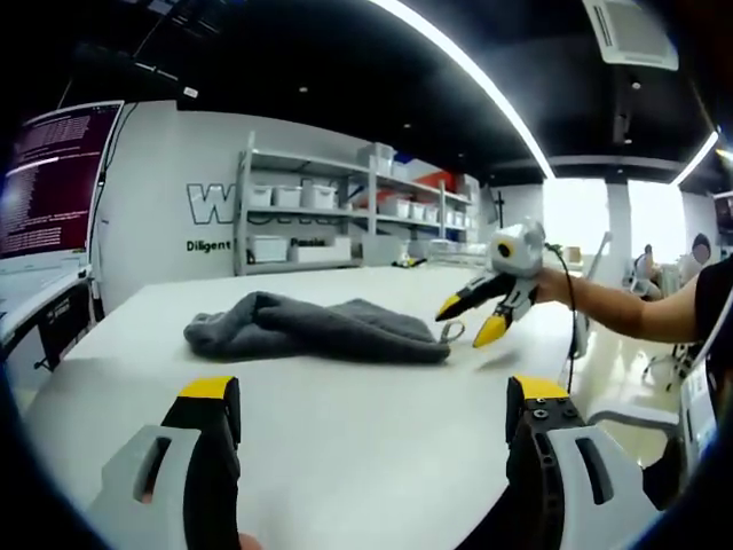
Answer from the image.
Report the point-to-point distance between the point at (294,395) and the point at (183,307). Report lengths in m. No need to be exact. 0.5 m
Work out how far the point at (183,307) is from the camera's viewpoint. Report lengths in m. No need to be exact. 0.5 m
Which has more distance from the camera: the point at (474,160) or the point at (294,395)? The point at (474,160)
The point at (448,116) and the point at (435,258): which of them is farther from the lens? The point at (448,116)
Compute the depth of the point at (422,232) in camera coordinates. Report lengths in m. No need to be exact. 4.4 m
